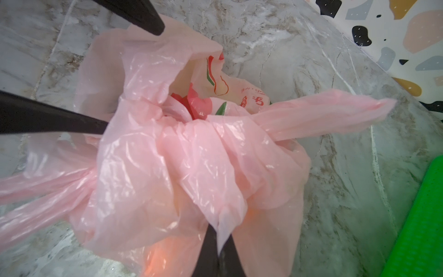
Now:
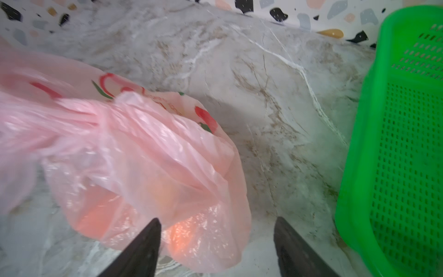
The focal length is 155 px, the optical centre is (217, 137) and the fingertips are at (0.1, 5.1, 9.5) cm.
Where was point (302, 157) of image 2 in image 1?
[345, 223]
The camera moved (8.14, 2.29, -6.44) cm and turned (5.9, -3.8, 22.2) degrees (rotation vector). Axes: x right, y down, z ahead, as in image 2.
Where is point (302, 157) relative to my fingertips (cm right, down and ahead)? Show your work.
Same point in image 1: (345, 223)
Lens distortion: small
Corrected for the turn = (345, 223) rotated by (-5.9, 3.8, -22.2) degrees = (400, 186)
Parallax in x = 400 - 302 = 98 px
Pixels from centre = 400 - 217 = 183 px
Depth = (focal length · move right - pixels from centre · move ahead) / parallax = (155 · 8.14 - 183 · (-6.44)) / 98 = (1261.7 - (-1178.52)) / 98 = 2440.22 / 98 = 24.9 cm
Right of the camera ≈ 13.6 cm
Down from the camera ≈ 2.9 cm
From the fingertips = (right, down, depth) - fingertips = (13.6, 2.9, 24.9) - (0.1, 5.1, 9.5) = (13.5, -2.2, 15.4) cm
Between the fingers? no
